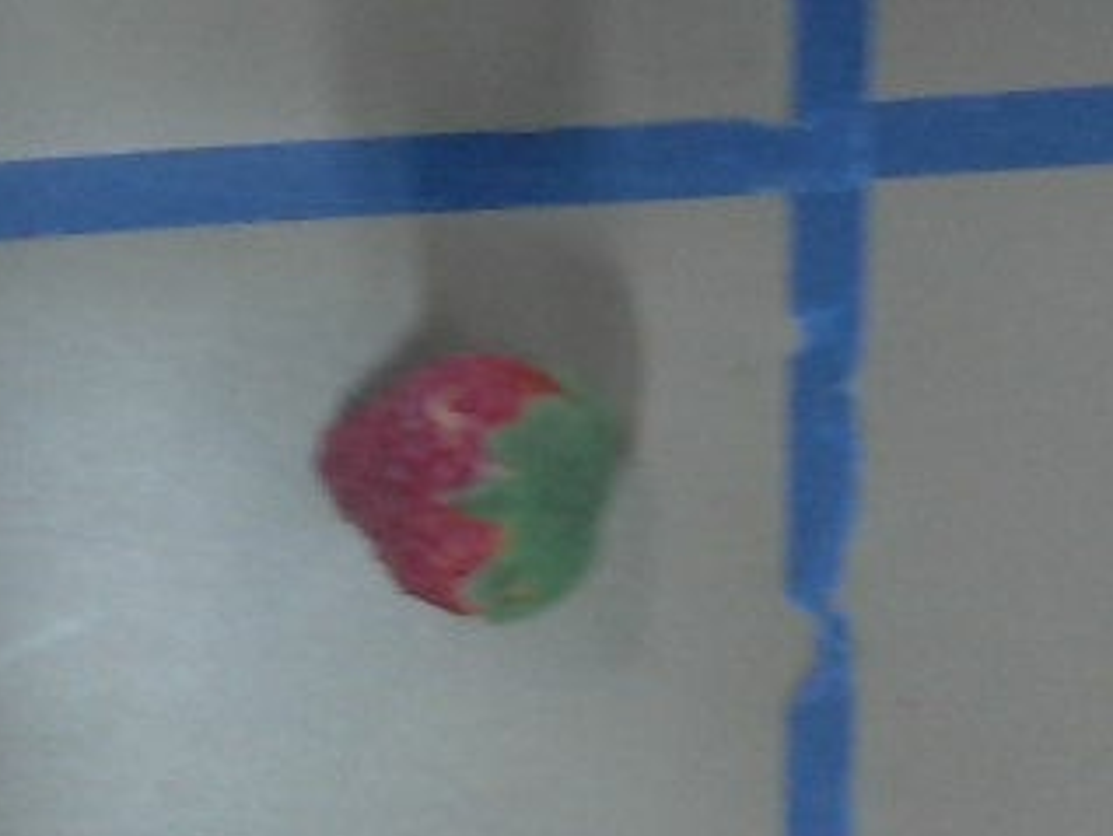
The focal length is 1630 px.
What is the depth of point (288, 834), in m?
0.227
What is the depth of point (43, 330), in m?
0.207
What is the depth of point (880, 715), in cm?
22.3
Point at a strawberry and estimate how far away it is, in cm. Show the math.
Position in the image: (470, 470)
Edge pixels: (408, 379), (570, 585)
Size in the image = √((570 - 408)² + (585 - 379)²) = 262 px
Real size ≈ 3.1 cm
Depth = focal length · real size / size in the image = 1630 · 3.1 / 262 = 19.3 cm
